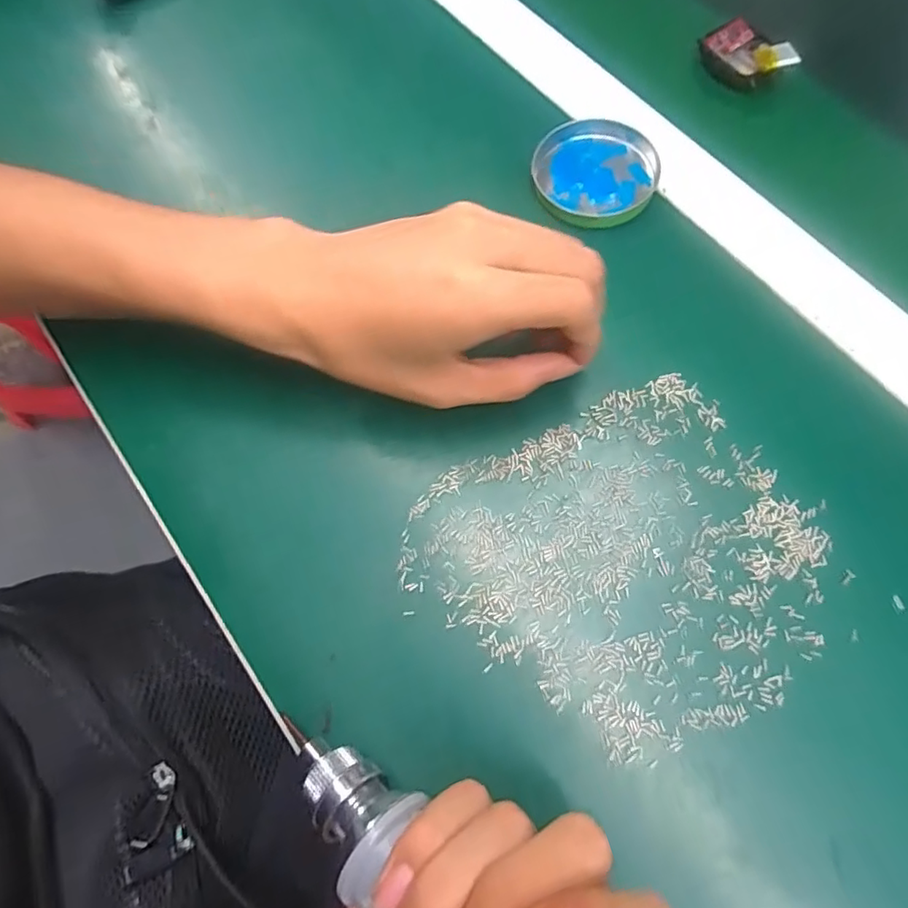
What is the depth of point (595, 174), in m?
0.30
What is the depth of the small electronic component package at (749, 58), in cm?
34.6
